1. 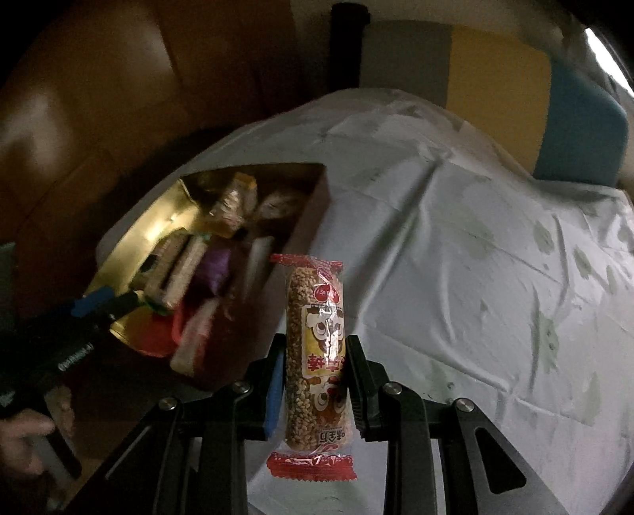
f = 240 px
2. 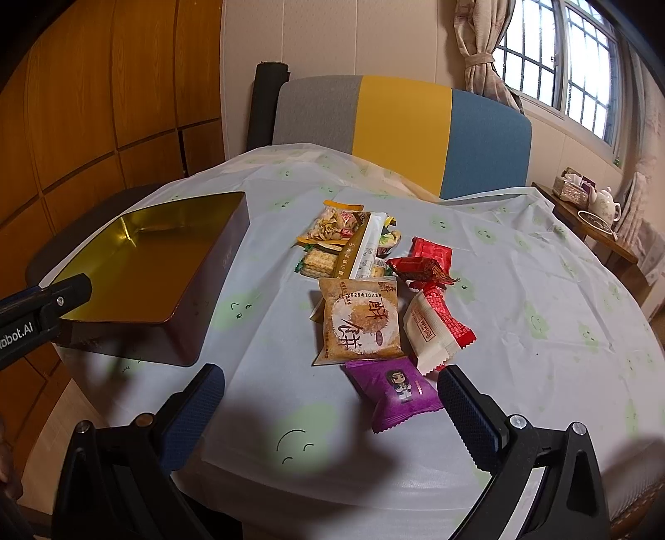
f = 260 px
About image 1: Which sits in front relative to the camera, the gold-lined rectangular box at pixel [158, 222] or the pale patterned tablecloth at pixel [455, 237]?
the pale patterned tablecloth
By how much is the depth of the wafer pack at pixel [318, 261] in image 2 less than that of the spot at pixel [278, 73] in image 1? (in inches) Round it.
25 inches
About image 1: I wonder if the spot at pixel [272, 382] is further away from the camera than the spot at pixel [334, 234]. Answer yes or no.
no
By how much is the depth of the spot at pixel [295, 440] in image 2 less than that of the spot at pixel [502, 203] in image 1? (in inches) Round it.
5 inches
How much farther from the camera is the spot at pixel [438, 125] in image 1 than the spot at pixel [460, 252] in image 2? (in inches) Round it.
10 inches
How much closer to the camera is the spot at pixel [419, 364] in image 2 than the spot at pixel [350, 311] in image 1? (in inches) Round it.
2 inches
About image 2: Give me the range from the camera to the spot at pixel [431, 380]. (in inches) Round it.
7 inches
